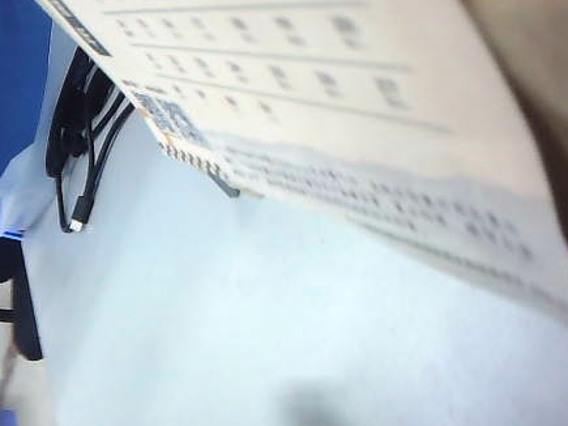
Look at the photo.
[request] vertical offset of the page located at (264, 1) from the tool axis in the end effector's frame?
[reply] 60 mm up
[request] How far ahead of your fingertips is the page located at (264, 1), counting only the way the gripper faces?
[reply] 16 mm
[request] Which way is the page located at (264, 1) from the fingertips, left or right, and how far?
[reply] 16 mm to the right
